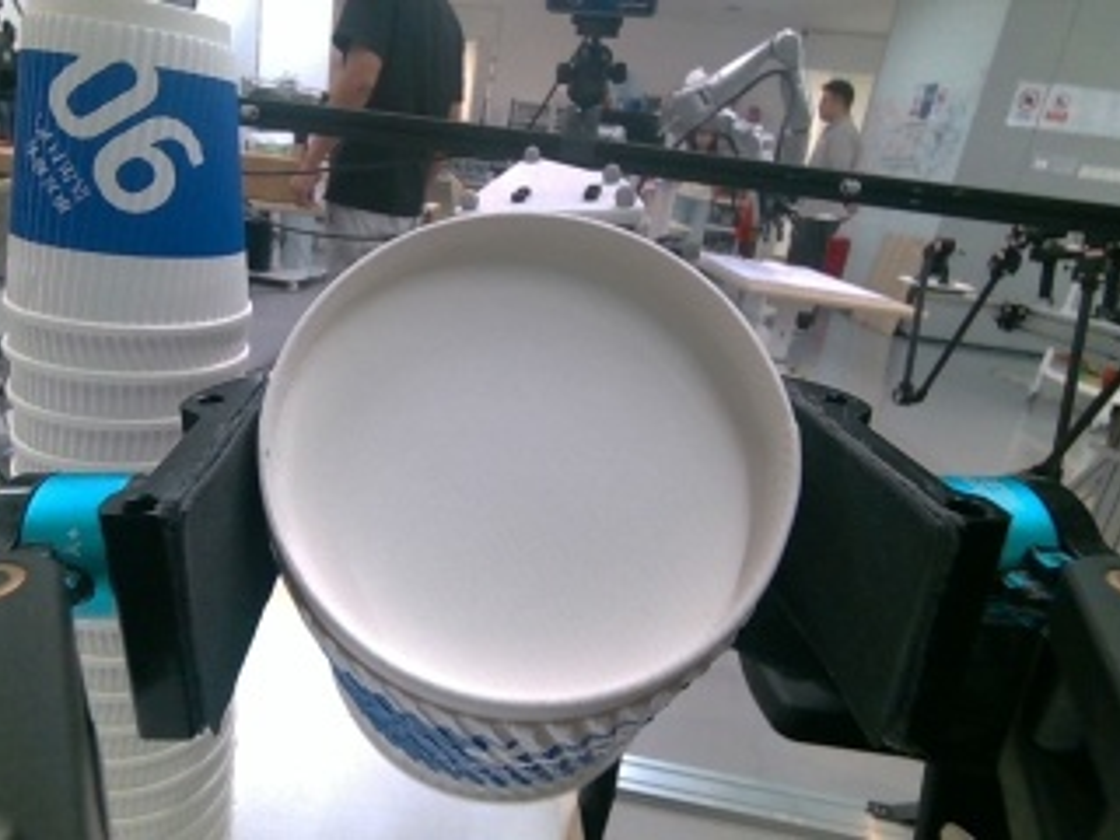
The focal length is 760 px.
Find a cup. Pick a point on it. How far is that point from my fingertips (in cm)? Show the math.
Where the fingertips would meet: pixel (516, 433), depth ≈ 11.2 cm
Cup: pixel (530, 509), depth ≈ 9.4 cm
Ahead = object depth - fingertip depth = 9.4 - 11.2 = -1.8 cm
Right of the fingertips ≈ 0.0 cm
Down from the fingertips ≈ 0.9 cm
Total distance = √(ahead² + right² + down²) = √((-1.8)² + 0.0² + 0.9²) = 2.0 cm
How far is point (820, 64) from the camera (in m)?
4.778
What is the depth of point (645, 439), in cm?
9.6
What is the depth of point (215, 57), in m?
0.227
